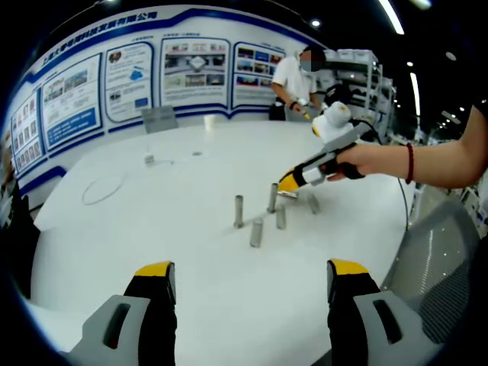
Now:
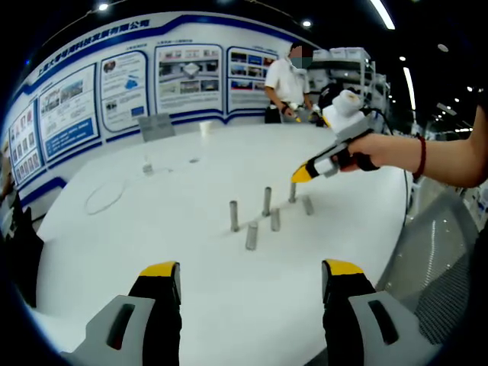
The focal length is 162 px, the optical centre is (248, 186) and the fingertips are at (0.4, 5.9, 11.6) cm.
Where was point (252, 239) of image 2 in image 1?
[257, 236]
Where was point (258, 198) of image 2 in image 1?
[263, 194]
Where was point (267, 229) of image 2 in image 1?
[272, 226]
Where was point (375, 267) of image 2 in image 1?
[378, 269]
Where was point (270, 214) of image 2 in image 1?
[275, 211]
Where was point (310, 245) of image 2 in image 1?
[316, 245]
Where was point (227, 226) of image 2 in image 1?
[231, 221]
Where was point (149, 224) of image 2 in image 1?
[147, 218]
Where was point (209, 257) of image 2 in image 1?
[210, 254]
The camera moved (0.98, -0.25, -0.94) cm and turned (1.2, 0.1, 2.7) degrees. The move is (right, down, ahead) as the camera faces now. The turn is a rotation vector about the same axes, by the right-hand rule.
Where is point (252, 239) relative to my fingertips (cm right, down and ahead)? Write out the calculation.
Same point in image 1: (257, 236)
Lens distortion: small
With the camera's turn undone = (257, 236) rotated by (-1.2, -0.1, -2.7) degrees = (259, 239)
Parallax in x = 259 - 252 = 7 px, too small to triangulate
Depth ≈ 25.3 cm
Right of the camera ≈ 0.8 cm
Down from the camera ≈ 8.5 cm
Offset = (right, down, depth) - fingertips = (0.8, 8.5, 25.3) - (0.4, 5.9, 11.6) = (0.4, 2.6, 13.7) cm
Between the fingers? no
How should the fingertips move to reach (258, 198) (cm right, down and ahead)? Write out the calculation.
Same point in image 1: (263, 194)
Lens distortion: small
With the camera's turn undone = (263, 194) rotated by (-1.2, -0.1, -2.7) degrees = (263, 197)
Parallax in x = 263 - 258 = 5 px, too small to triangulate
Depth ≈ 35.7 cm
Right of the camera = (x - centre x) × depth / focal length = (258 - 248) × 35.7 / 162 = 2.2 cm
Down from the camera = (y - centre y) × depth / focal length = (198 - 186) × 35.7 / 162 = 2.6 cm
Offset = (right, down, depth) - fingertips = (2.2, 2.6, 35.7) - (0.4, 5.9, 11.6) = (1.8, -3.3, 24.1) cm
Between the fingers? no
